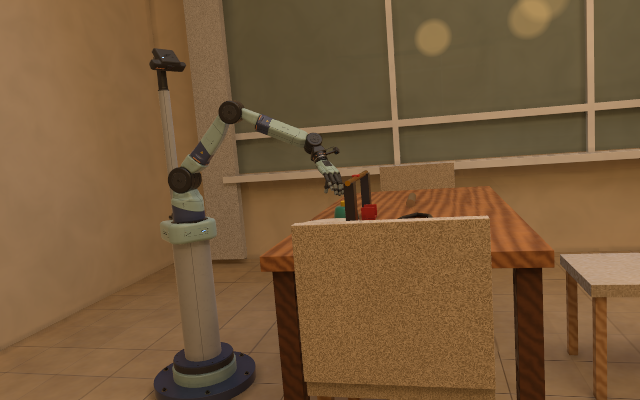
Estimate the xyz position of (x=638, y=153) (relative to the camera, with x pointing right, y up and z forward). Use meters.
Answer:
(2.429, 0.355, 3.708)

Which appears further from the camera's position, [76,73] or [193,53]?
[193,53]

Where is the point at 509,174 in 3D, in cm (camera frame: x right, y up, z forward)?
(161.9, 21.8, 415.5)

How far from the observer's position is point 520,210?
13.698 ft

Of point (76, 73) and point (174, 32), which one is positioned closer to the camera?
point (76, 73)

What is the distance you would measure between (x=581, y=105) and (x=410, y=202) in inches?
95.65

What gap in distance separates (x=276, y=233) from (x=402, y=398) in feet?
11.558

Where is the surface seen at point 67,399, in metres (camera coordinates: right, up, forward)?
(-1.182, -0.934, 2.277)

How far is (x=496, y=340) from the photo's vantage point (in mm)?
2542

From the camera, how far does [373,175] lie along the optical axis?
442.0 cm

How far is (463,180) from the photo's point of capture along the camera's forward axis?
4.248m

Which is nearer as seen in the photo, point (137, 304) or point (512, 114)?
point (137, 304)

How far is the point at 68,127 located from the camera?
3572 mm

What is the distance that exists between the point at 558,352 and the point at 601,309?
22.57 inches

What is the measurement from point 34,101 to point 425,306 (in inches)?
124.49

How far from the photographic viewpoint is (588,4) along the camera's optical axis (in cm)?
377.9

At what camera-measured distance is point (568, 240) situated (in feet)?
13.521

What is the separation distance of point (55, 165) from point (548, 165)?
3836 millimetres

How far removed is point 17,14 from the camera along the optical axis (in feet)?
10.423

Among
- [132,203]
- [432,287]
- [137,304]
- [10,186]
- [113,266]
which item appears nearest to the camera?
[432,287]

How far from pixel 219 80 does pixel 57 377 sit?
2.798m

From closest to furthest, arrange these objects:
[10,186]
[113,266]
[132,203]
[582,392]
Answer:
[582,392]
[10,186]
[113,266]
[132,203]

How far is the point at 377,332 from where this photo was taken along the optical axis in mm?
1220
